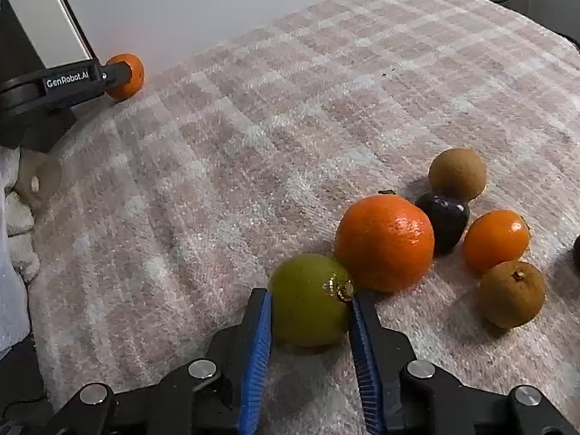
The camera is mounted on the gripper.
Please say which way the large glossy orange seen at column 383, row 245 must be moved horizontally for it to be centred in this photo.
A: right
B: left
B
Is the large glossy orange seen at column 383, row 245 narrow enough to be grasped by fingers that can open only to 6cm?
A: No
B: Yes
B
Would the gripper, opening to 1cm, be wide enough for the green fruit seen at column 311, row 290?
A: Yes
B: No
B
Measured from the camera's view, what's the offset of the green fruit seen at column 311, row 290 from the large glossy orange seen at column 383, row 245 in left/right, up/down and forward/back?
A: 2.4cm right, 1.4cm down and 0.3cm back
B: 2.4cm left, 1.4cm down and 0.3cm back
B
